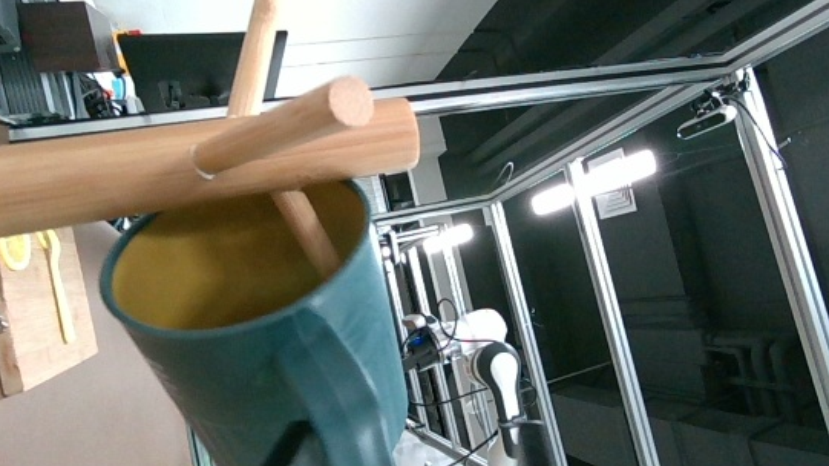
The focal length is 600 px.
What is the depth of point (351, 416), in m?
0.152
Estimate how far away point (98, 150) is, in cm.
16.1
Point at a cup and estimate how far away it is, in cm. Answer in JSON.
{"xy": [258, 344], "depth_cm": 14.0}
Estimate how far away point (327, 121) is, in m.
0.112
